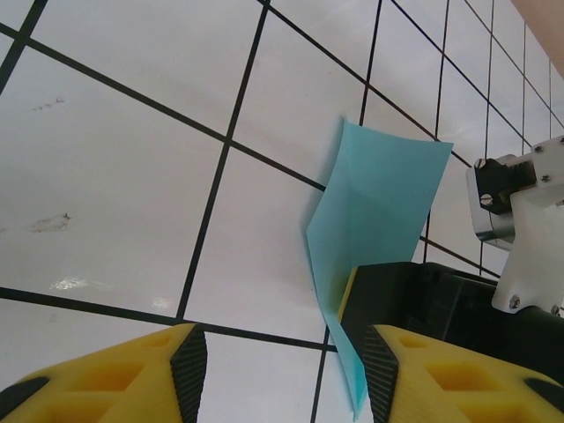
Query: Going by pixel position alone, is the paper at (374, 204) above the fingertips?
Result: yes
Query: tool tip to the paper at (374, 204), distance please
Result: 7.3 inches
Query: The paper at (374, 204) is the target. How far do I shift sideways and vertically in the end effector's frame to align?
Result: 2.7 inches right, 1.5 inches down
